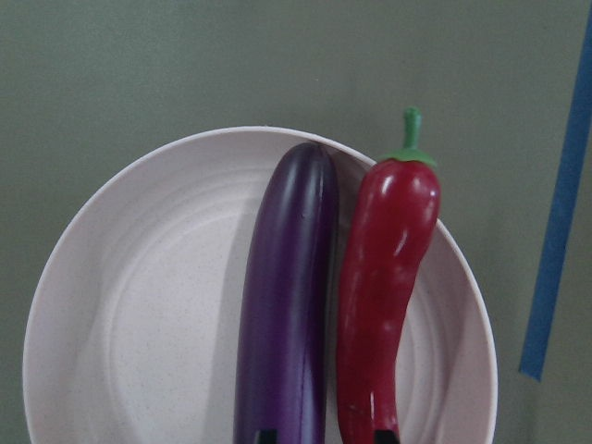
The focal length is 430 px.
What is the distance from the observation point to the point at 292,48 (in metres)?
0.249

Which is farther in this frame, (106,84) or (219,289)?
(106,84)

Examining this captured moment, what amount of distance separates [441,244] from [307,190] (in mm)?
66

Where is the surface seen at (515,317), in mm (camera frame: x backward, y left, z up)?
(-209, -107, -45)

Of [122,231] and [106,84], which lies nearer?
[122,231]

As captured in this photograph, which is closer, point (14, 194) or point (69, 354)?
point (69, 354)

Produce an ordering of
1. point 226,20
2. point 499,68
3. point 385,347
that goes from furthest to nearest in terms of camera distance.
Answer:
point 226,20 > point 499,68 > point 385,347

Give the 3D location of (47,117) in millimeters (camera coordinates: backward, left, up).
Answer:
(-274, 159, 69)

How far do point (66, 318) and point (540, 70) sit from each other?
0.284m

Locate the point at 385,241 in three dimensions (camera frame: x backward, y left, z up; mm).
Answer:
(-181, -37, -7)

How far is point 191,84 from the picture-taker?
0.846 feet

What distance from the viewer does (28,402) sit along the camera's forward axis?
220 millimetres

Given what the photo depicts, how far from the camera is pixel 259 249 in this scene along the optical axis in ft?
0.604

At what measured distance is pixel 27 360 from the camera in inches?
8.77

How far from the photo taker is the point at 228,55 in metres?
0.256

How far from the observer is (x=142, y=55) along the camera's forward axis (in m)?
0.267

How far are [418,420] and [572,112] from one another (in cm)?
17.1

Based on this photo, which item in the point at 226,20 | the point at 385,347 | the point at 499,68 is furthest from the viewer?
the point at 226,20

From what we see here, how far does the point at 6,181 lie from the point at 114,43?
0.368 feet

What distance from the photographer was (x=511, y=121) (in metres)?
0.221

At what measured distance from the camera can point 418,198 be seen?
0.177 metres

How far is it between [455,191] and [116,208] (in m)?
0.180

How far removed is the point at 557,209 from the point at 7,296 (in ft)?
1.030
